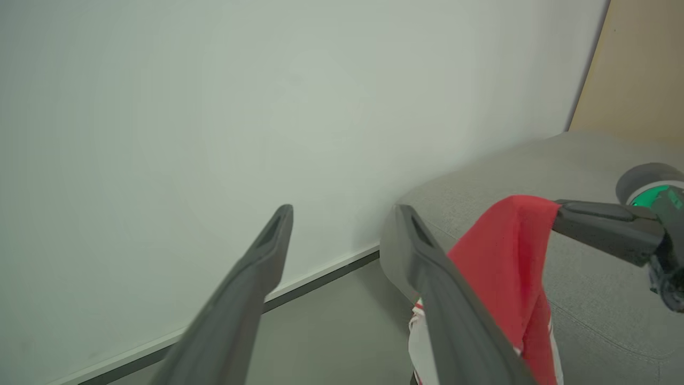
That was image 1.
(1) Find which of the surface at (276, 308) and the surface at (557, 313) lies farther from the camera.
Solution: the surface at (276, 308)
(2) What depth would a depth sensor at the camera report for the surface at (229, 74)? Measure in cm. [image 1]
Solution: around 45.9 cm
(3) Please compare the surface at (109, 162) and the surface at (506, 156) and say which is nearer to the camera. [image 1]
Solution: the surface at (109, 162)
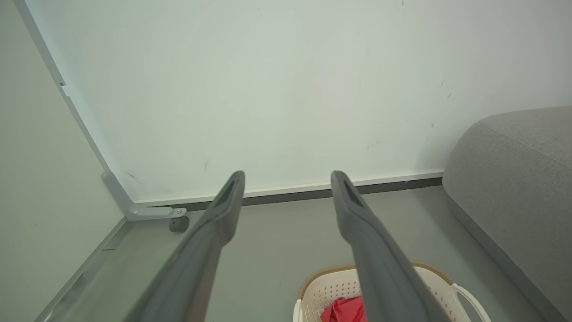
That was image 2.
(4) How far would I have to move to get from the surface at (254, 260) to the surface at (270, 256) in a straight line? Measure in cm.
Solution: around 4.7 cm
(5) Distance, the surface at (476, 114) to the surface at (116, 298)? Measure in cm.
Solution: around 120.7 cm
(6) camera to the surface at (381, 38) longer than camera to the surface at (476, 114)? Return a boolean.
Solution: false
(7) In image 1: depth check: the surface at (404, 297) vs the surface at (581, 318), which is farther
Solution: the surface at (404, 297)
